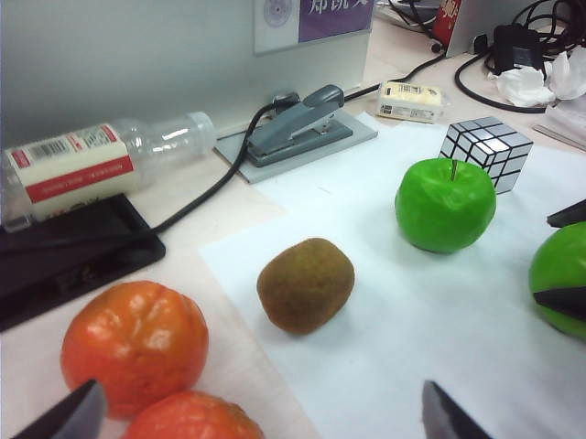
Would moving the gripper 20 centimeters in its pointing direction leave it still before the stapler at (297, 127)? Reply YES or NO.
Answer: YES
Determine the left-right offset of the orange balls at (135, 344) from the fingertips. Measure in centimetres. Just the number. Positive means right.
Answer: -7.5
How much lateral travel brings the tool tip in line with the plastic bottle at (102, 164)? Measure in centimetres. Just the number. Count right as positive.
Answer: -16.0
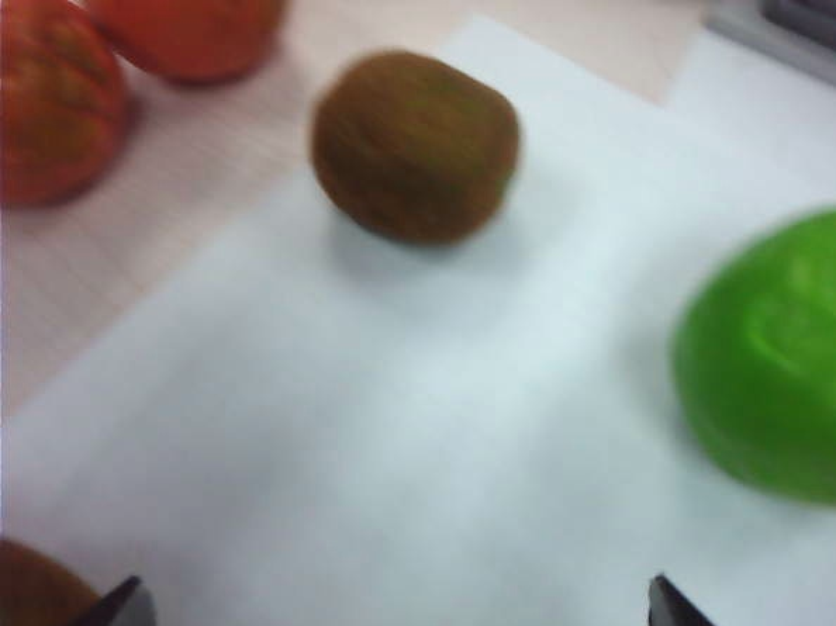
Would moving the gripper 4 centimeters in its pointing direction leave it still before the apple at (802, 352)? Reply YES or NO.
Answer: YES
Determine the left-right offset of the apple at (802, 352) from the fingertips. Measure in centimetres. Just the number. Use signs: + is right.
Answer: 8.4
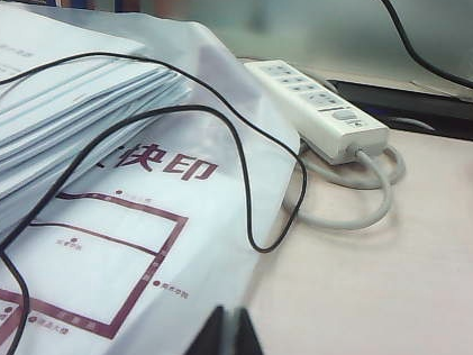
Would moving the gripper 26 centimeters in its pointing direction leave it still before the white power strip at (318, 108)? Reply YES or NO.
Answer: YES
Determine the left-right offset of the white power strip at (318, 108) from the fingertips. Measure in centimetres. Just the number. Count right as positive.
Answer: 4.2
